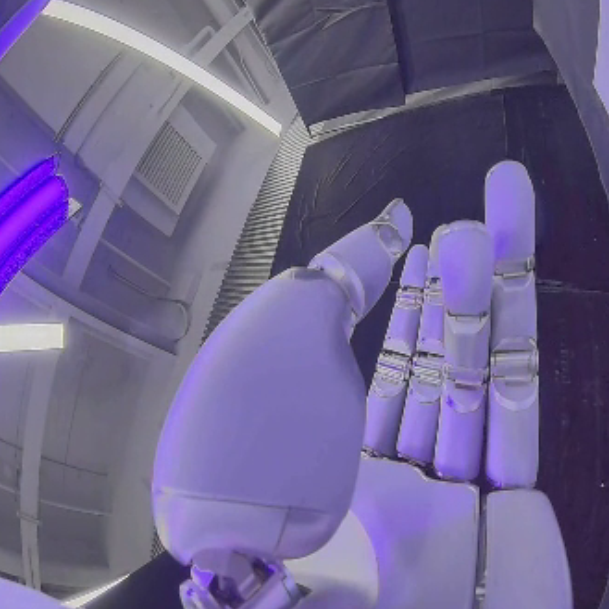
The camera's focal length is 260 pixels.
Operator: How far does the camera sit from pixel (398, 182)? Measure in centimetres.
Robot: Roughly 97.5 centimetres from the viewpoint.
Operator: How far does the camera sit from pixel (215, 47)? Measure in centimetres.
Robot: Roughly 126.1 centimetres from the viewpoint.
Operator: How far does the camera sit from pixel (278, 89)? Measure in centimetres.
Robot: Roughly 226.8 centimetres from the viewpoint.
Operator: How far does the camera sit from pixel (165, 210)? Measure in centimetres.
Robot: Roughly 174.6 centimetres from the viewpoint.
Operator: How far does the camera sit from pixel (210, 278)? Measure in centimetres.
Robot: Roughly 190.8 centimetres from the viewpoint.
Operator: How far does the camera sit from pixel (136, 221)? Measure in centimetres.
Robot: Roughly 160.1 centimetres from the viewpoint.
